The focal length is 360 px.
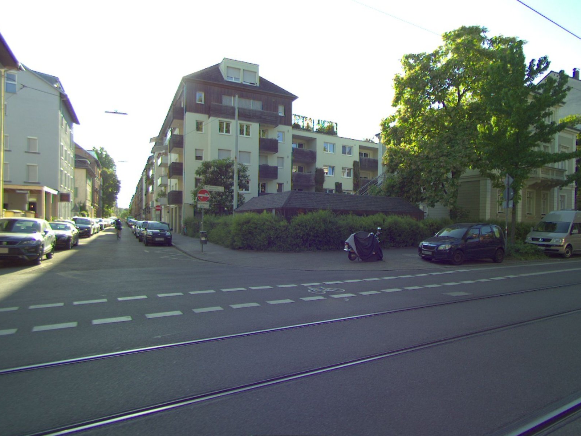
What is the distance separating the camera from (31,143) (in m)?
36.1

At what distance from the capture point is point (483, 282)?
9.06m

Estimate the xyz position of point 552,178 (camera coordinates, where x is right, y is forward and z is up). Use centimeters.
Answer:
(2148, 2940, 313)

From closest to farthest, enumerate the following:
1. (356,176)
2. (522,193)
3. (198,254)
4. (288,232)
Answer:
(198,254)
(288,232)
(522,193)
(356,176)

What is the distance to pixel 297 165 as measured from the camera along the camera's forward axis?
4766 centimetres

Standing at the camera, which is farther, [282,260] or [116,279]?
[282,260]

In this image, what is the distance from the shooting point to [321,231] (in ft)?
55.2

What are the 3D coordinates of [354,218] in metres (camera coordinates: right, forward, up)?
(3.22, 18.10, -0.03)

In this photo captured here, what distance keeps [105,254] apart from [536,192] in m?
32.5

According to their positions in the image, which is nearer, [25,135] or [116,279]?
[116,279]

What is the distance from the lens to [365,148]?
51.7 metres

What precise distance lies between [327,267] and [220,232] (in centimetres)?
1070

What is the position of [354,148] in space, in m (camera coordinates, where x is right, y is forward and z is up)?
(8.52, 47.89, 8.99)

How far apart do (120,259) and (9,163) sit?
32159 millimetres

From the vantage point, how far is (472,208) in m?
27.2

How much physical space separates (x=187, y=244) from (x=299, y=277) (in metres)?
11.7

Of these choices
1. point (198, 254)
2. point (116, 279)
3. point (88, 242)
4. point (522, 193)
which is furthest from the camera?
point (522, 193)

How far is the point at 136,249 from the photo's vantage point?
16626mm

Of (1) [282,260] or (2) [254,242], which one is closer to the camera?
(1) [282,260]

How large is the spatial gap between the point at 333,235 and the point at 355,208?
351cm

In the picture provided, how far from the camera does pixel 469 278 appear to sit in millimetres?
9800

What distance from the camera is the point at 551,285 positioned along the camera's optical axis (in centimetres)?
854

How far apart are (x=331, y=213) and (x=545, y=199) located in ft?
78.0
